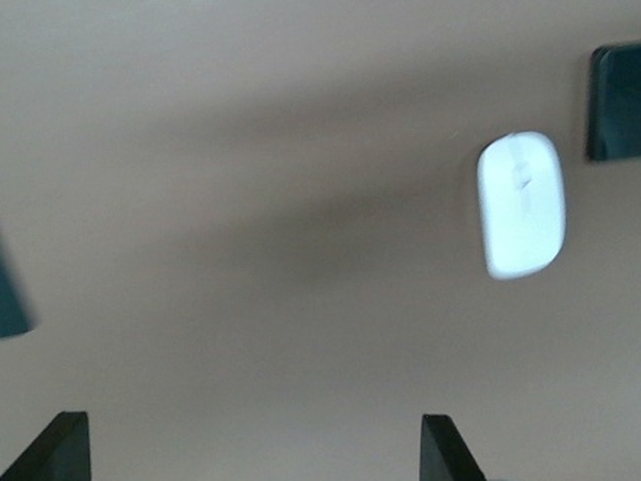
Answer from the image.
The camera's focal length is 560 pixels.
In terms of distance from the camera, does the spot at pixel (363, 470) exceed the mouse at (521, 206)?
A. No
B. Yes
B.
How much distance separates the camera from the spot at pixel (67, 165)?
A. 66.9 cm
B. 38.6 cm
B.
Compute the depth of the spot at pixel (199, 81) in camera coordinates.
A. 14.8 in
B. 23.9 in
A.
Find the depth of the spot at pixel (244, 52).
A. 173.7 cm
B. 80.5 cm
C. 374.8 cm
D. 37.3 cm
D.
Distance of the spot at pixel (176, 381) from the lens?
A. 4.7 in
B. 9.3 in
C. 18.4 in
C.
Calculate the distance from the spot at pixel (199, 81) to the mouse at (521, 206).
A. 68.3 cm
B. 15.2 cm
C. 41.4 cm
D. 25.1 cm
D.
